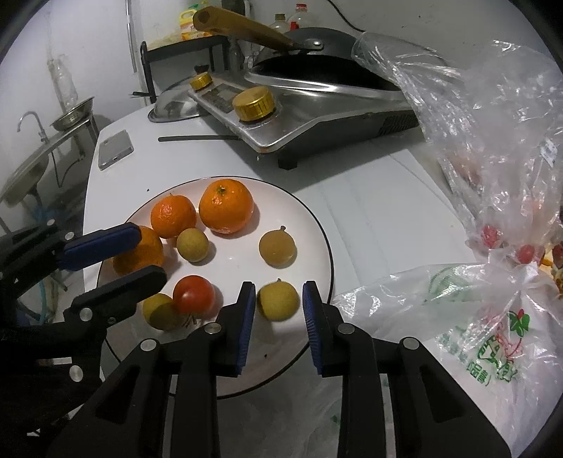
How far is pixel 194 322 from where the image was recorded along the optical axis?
0.429ft

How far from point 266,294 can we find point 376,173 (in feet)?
0.693

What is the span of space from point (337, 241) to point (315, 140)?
0.114 meters

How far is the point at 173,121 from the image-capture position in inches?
15.33

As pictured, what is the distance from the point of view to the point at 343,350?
0.228 feet

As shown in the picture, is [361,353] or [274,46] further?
[274,46]

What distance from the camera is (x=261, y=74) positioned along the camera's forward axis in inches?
10.10

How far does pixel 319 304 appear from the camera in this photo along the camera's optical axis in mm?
95

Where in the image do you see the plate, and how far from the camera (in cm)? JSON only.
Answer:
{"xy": [310, 218], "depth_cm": 15.7}

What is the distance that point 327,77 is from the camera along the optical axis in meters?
0.232

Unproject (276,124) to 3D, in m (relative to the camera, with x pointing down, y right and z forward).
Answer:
(-0.094, -0.002, 0.177)

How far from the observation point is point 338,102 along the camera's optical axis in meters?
0.197

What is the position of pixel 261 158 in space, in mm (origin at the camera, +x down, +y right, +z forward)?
(-92, -22, 267)

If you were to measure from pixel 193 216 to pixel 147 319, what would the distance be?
0.088m

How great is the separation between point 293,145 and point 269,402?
216mm

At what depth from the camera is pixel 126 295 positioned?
0.267 feet

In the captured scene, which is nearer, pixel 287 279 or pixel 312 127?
pixel 287 279

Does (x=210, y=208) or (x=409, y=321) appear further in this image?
(x=210, y=208)
